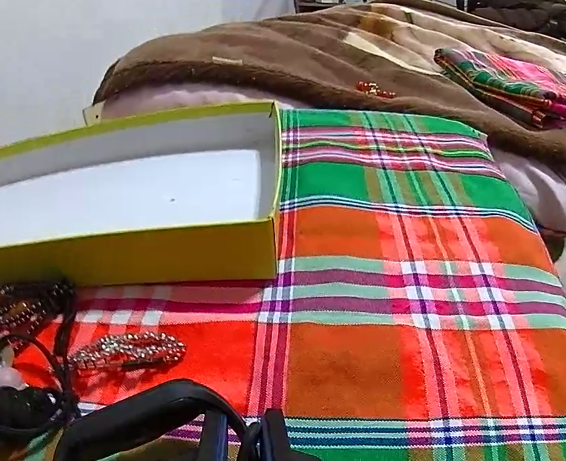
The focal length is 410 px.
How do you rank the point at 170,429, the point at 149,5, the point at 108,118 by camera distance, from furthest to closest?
the point at 149,5
the point at 108,118
the point at 170,429

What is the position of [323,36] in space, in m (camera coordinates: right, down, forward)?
(0.071, -0.318, 0.618)

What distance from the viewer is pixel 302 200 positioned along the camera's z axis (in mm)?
239

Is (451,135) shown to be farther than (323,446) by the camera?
Yes

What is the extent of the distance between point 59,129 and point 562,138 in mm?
1205

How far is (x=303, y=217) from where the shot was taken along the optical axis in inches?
8.85

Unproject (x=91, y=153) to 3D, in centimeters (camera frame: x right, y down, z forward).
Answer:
(-14.9, -6.8, 30.2)

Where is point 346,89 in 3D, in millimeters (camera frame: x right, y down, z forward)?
(77, -170, 470)

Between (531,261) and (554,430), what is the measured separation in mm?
99

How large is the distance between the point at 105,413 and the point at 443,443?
0.111 meters

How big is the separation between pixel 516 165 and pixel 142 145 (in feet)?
1.219

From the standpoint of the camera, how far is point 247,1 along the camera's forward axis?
5.762ft

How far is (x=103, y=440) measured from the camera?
0.327 ft

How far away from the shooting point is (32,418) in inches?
4.71

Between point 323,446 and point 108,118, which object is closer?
point 323,446

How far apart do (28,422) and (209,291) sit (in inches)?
3.88

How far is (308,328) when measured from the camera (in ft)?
0.531

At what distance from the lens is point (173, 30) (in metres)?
1.400

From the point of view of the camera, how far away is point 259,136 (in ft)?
0.973

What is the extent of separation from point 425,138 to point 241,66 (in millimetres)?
259

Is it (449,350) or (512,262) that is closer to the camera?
(449,350)

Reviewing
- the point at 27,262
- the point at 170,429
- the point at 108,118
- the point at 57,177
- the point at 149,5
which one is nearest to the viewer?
the point at 170,429

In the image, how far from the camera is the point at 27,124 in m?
0.970
